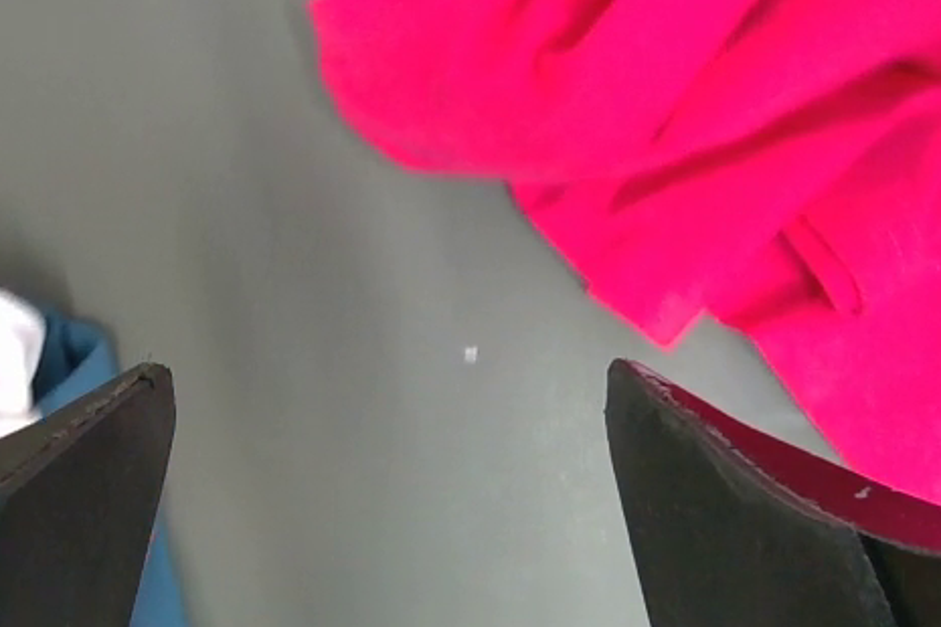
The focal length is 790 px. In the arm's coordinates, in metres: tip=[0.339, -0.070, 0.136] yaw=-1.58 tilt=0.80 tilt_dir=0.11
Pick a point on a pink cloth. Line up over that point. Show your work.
Pink cloth: pixel (715, 21)
Spot straight below the gripper: (434, 310)
Offset right in the picture ~ 0.074 m
Offset up in the picture ~ 0.079 m
Picture right, in the arm's axes = (cos(yaw), sin(yaw)) = (cos(-1.58), sin(-1.58)) = (-0.009, -1.000)
Picture up, in the arm's axes = (-sin(yaw), cos(yaw)) = (1.000, -0.009)
Move = offset right * picture right + offset up * picture up = 0.074 * (-0.009, -1.000) + 0.079 * (1.000, -0.009) = (0.078, -0.075) m
Goal = tip + move = (0.339, -0.070) + (0.078, -0.075) = (0.417, -0.145) m
Distance to move = sqrt(0.078**2 + (-0.075)**2) = 0.108 m
Already lined up (within 0.02 m)? 0.108 >= 0.02, so no
